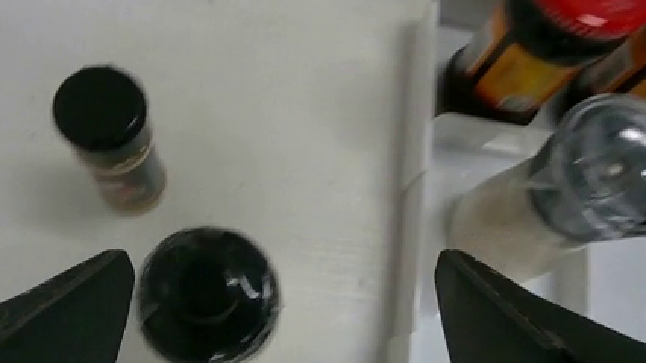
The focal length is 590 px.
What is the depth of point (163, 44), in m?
0.39
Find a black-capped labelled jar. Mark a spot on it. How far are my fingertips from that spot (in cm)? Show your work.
Where the fingertips would meet: at (282, 264), depth ≈ 14.9 cm
Black-capped labelled jar: at (97, 105), depth ≈ 25.7 cm
Forward = object depth − fingertip depth = 25.7 − 14.9 = 10.8 cm
Right of the fingertips ≈ -8.4 cm
Down from the fingertips ≈ -5.7 cm
Straight-line distance = √(forward² + right² + down²) = √(10.8² + (-8.4)² + (-5.7)²) = 14.8 cm
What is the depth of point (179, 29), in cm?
39.2
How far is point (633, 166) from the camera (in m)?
0.24
